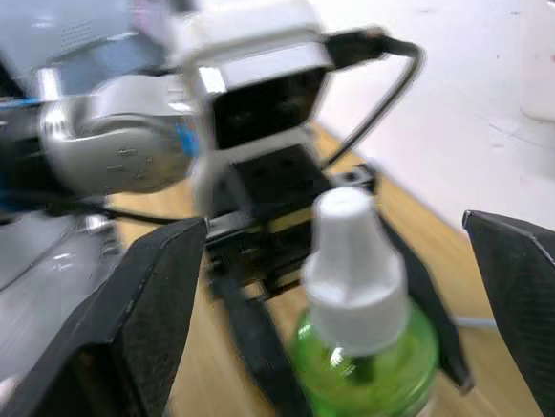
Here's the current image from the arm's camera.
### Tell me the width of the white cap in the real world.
about 0.029 m

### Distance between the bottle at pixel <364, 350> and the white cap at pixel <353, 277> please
about 0.025 m

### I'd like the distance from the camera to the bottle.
about 0.107 m

